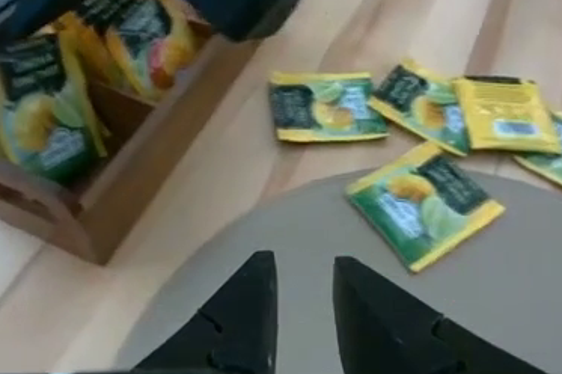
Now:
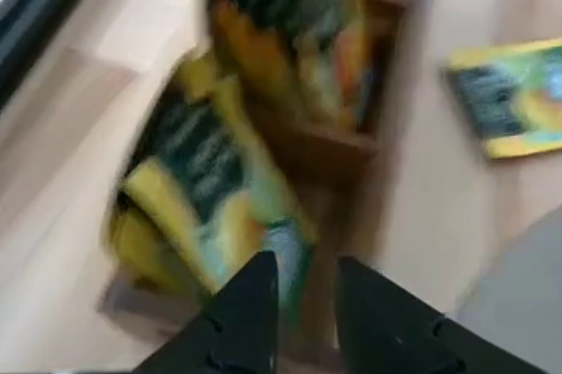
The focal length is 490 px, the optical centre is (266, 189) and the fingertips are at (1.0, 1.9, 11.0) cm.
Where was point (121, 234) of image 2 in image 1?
out of view
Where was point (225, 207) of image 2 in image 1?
[33, 99]
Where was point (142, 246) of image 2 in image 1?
out of view
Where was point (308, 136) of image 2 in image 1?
[119, 95]
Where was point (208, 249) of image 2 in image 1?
[8, 116]
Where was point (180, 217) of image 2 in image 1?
out of view
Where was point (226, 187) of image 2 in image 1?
[38, 88]
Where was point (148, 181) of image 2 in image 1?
out of view
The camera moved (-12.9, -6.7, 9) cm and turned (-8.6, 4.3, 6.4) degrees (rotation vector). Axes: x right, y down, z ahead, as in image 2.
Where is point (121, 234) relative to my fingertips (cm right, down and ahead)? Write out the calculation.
Same point in image 1: out of view, so can't triangulate
Depth by eye ≈ 12.9 cm
Right of the camera = (x − centre x) × depth / focal length = (121 − 266) × 12.9 / 490 = -3.8 cm
Down from the camera = (y − centre y) × depth / focal length = (234 − 189) × 12.9 / 490 = 1.2 cm
Offset = (right, down, depth) − fingertips = (-3.8, 1.2, 12.9) − (1.0, 1.9, 11.0) = (-4.8, -0.7, 1.9) cm
Would closing now pinch that exact spot? no
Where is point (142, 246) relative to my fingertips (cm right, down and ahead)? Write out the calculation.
Same point in image 1: out of view, so can't triangulate
Depth by eye ≈ 13.2 cm
Right of the camera = (x − centre x) × depth / focal length = (142 − 266) × 13.2 / 490 = -3.3 cm
Down from the camera = (y − centre y) × depth / focal length = (246 − 189) × 13.2 / 490 = 1.5 cm
Offset = (right, down, depth) − fingertips = (-3.3, 1.5, 13.2) − (1.0, 1.9, 11.0) = (-4.3, -0.4, 2.2) cm
Would closing now pinch that exact spot? no
